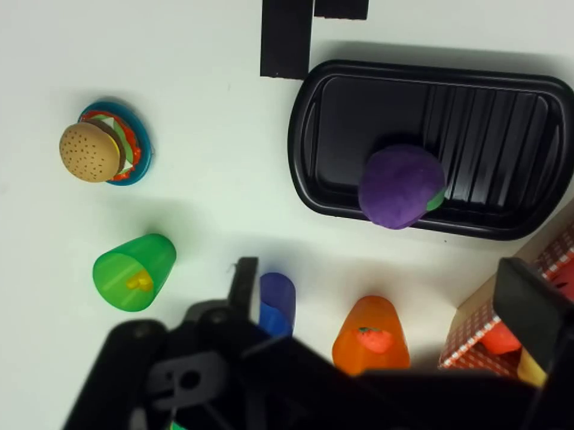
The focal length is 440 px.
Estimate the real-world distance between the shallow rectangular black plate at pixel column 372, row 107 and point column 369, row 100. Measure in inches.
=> Approx. 0.3 in
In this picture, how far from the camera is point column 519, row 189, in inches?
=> Approx. 16.8 in
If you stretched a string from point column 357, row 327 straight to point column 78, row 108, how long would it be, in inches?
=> Approx. 15.8 in
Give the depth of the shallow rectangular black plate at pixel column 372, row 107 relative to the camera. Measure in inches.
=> Approx. 17.1 in
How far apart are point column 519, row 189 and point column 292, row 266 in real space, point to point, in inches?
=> Approx. 10.1 in
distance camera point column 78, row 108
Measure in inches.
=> Approx. 20.3 in
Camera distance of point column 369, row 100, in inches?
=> Approx. 17.0 in
